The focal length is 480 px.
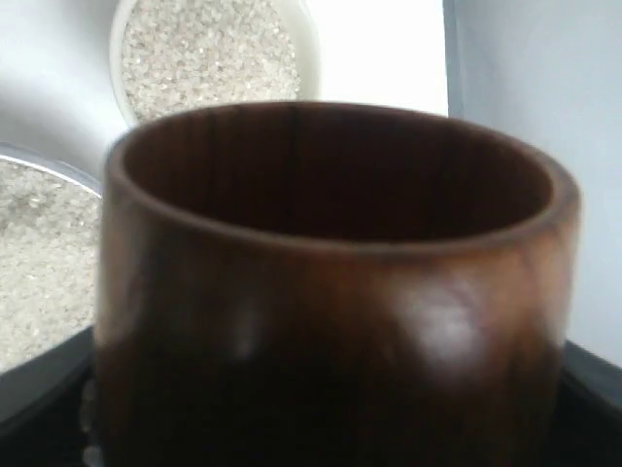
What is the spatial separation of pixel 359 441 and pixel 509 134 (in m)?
0.469

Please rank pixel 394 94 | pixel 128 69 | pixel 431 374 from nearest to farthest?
pixel 431 374 → pixel 128 69 → pixel 394 94

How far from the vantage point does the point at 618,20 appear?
36.7 centimetres

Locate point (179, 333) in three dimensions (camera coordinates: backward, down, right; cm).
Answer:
(-6.0, 1.5, -1.6)

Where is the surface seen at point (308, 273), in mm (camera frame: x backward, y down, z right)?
(-54, 7, 0)

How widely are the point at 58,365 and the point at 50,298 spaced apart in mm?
210

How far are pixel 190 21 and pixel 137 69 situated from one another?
0.038 meters

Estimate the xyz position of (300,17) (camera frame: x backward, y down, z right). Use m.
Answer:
(-0.287, -0.118, -0.005)

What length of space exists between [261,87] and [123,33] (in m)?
0.082

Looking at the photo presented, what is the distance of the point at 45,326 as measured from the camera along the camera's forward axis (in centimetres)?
26.3

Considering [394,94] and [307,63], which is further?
[394,94]

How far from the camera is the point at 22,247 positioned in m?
0.249

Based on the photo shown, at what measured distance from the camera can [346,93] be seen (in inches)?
15.06

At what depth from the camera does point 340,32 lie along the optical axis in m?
0.367

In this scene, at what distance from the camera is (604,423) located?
2.72 inches

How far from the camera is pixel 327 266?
0.178 ft

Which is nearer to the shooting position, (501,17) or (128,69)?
(128,69)

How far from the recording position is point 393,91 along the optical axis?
41.3cm

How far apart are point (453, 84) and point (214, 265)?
0.473 m

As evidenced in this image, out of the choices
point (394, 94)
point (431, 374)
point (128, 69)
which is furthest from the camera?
point (394, 94)

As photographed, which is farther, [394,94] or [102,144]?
[394,94]

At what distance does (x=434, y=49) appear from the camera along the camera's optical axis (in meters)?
0.433

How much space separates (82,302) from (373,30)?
0.290 meters
